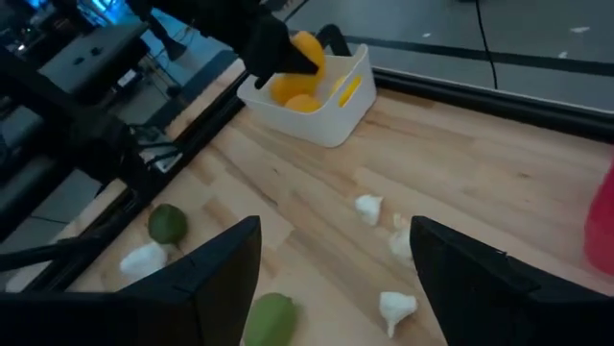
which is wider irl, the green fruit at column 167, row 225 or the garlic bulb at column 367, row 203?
The green fruit
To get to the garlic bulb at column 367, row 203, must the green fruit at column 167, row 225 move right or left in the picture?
Right
